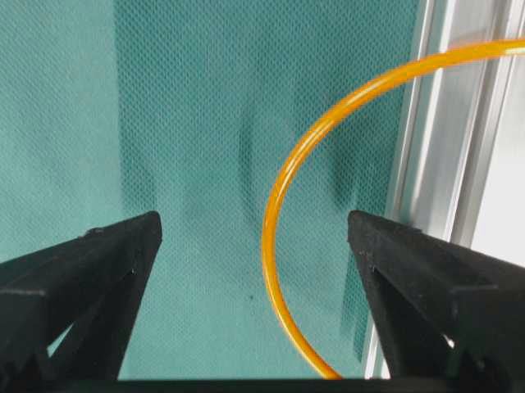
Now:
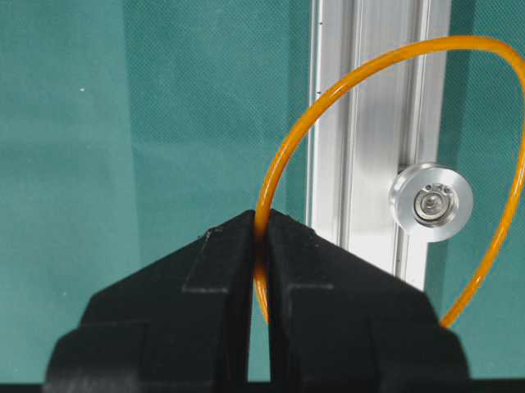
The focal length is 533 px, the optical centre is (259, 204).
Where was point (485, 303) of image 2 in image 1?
out of view
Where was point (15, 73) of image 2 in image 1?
out of view
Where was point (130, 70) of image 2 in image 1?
out of view
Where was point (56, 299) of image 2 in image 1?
out of view
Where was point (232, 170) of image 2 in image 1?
out of view
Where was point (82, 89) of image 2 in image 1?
out of view
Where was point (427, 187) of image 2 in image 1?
out of view
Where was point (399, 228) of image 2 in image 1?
out of view
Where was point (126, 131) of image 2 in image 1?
out of view
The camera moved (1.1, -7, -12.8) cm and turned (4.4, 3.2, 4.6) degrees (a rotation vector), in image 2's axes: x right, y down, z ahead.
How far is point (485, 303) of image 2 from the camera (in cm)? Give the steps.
In image 1: out of view, so can't triangulate
Depth by eye ≈ 31.7 cm
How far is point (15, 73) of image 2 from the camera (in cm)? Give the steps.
In image 1: out of view, so can't triangulate
Depth by eye ≈ 26.3 cm
